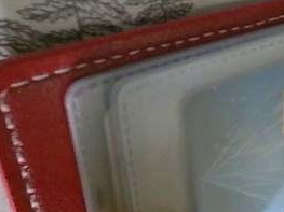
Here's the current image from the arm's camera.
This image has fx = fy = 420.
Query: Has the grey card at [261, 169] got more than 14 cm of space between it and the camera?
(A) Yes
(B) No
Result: B
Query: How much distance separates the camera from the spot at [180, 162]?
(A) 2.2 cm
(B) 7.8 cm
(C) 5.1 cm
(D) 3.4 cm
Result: B
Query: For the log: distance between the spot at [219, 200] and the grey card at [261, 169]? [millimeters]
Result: 12 mm.
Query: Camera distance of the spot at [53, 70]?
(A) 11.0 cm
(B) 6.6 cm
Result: B
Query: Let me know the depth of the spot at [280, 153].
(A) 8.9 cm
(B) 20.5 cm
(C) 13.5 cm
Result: A
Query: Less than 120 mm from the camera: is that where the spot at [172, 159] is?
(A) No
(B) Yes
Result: B
